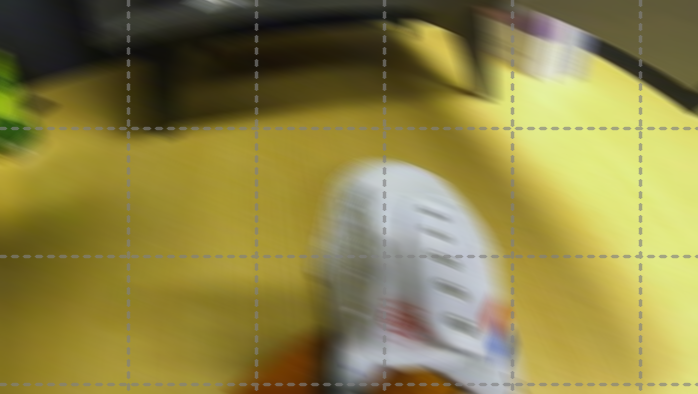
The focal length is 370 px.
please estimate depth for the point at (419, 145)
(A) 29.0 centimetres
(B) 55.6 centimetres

(A)

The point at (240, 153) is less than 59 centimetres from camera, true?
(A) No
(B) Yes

(B)

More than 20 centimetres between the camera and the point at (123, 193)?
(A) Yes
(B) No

(A)

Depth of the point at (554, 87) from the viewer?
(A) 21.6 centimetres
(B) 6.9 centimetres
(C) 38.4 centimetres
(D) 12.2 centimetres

(C)

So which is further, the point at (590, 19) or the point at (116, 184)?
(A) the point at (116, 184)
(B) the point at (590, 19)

(A)

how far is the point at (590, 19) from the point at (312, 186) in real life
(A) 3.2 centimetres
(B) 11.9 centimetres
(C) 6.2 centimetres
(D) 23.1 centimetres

(D)

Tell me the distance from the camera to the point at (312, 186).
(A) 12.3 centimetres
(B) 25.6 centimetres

(B)

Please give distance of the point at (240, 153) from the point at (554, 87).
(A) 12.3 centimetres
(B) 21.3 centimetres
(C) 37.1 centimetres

(C)

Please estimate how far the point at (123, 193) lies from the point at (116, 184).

1.6 centimetres

